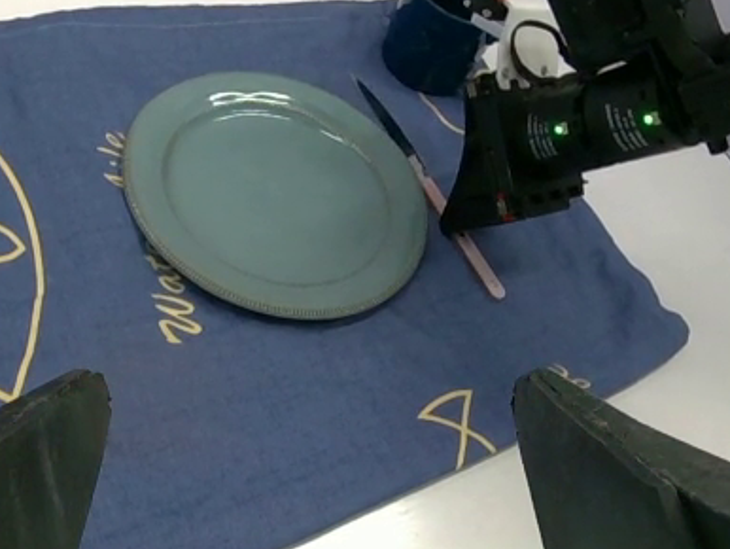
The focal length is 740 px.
distance from camera to the surface at x=309, y=55? Use inches. Round it.
24
From the surface at x=173, y=76, how far is the dark blue mug at x=430, y=21? Use inches. Round it.
8
Give the depth of the surface at x=413, y=534 relative to the camera. Use inches. Round it.
17
What's the camera depth reading for the surface at x=173, y=76? Use inches. Round it.
21
how far past the surface at x=513, y=161 is the dark blue mug at x=430, y=21, depth-wise
Use inches. Round it.
5
